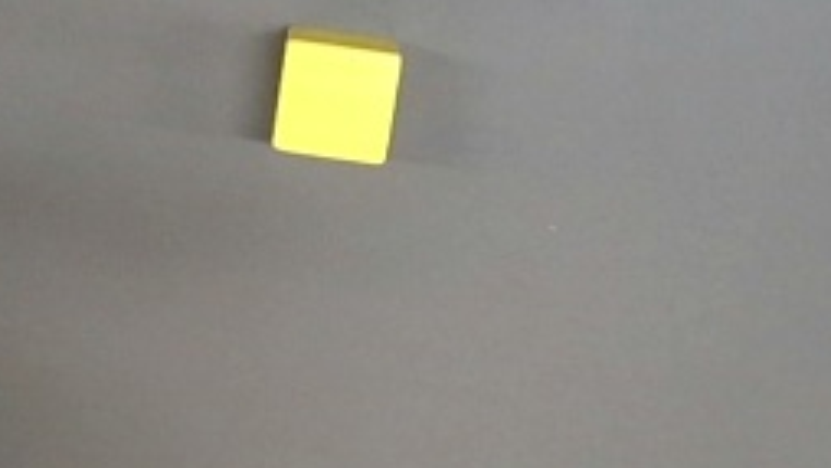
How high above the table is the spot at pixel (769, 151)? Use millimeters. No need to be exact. About 0 mm
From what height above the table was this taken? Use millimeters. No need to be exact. About 576 mm
